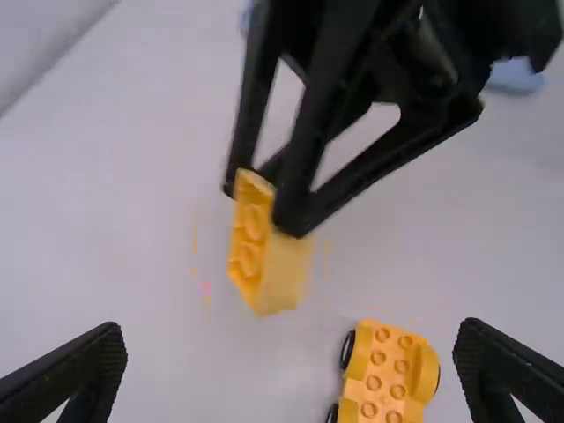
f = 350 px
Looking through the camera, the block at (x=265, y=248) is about 11.7 centimetres away.
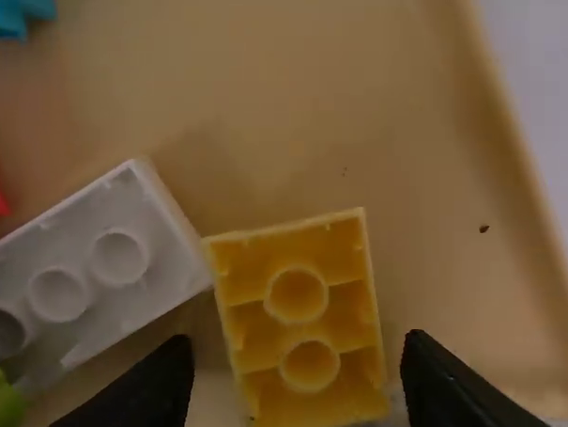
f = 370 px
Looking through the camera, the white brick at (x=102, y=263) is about 8.2 centimetres away.
